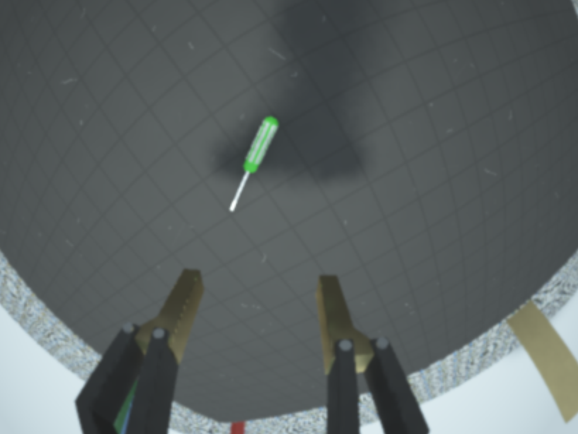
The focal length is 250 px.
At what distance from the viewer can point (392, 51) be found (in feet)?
0.567

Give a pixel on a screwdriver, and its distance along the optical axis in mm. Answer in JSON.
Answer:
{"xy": [257, 150], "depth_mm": 200}

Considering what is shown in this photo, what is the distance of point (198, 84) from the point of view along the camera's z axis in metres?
0.181

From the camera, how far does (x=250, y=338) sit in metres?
0.326

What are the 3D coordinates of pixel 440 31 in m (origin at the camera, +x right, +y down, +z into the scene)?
(0.149, -0.181, 0.160)

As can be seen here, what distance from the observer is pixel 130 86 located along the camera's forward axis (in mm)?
173

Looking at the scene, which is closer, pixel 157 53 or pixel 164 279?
pixel 157 53

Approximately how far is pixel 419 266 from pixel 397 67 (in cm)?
23.1

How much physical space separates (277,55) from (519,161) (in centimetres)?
32.3

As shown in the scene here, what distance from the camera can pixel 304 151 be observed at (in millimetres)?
214

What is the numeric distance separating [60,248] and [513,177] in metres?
0.643

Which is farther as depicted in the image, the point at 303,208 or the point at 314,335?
the point at 314,335

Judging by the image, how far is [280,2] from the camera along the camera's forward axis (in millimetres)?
152

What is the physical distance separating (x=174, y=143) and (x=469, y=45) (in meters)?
0.317

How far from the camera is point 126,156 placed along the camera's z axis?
0.203 meters

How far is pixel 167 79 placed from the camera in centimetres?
17.6

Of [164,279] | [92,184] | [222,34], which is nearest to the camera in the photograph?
[222,34]

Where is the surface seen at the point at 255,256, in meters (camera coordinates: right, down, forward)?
(-0.037, 0.043, 0.260)
